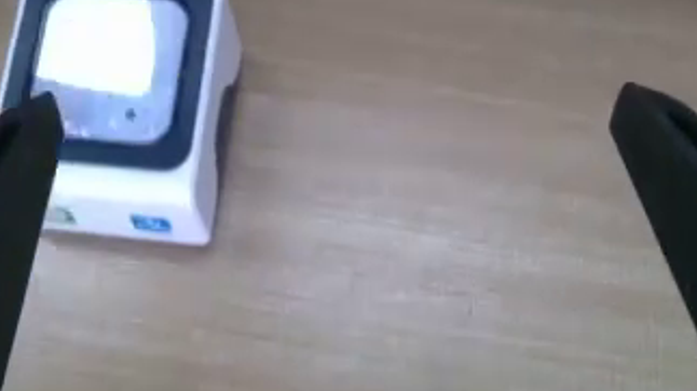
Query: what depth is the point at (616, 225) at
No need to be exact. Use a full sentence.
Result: The image puts the point at (616, 225) at a depth of 37 cm.
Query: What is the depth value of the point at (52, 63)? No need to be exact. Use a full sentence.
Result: Judging by eye, the point at (52, 63) is 30 cm from the camera.
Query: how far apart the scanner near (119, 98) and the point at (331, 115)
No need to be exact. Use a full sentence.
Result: The scanner near (119, 98) and the point at (331, 115) are 12 cm apart.
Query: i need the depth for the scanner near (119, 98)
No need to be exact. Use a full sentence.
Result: The estimated depth of the scanner near (119, 98) from the camera is 30 cm.
